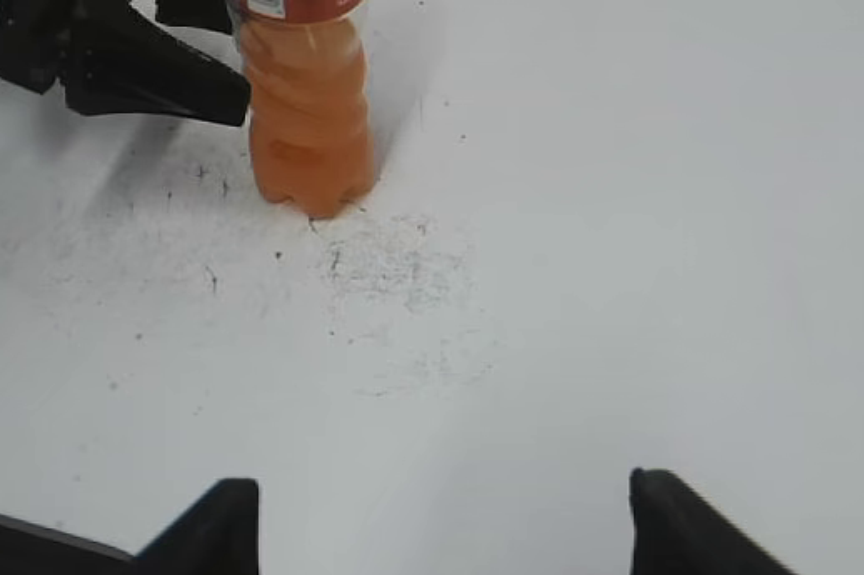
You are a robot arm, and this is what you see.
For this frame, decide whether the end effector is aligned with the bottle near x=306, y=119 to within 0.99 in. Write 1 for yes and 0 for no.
0
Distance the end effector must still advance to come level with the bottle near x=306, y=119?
About 264 mm.
